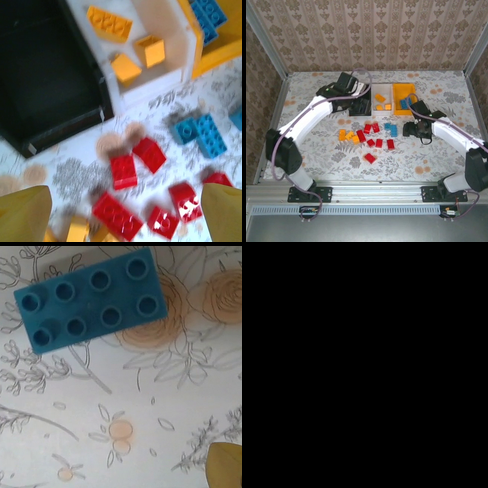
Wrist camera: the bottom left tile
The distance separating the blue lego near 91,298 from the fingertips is 7 cm.
